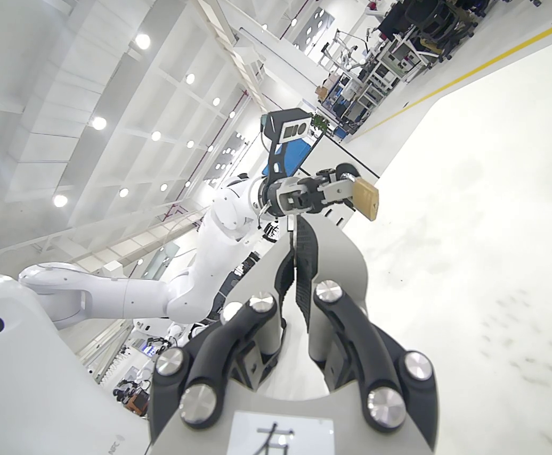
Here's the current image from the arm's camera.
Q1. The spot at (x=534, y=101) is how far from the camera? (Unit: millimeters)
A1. about 290 mm

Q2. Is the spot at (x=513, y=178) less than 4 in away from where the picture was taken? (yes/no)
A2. no

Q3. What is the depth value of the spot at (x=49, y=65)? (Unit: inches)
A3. about 102.2 in

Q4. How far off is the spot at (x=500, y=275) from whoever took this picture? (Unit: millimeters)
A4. about 207 mm

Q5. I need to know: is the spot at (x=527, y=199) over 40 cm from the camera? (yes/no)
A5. no

